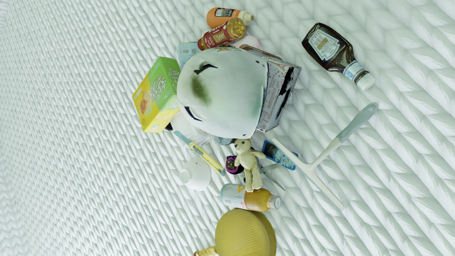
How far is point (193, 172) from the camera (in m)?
1.060
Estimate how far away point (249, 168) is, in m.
0.868
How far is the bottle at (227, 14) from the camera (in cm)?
96.4
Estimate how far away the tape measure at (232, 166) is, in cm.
98.4
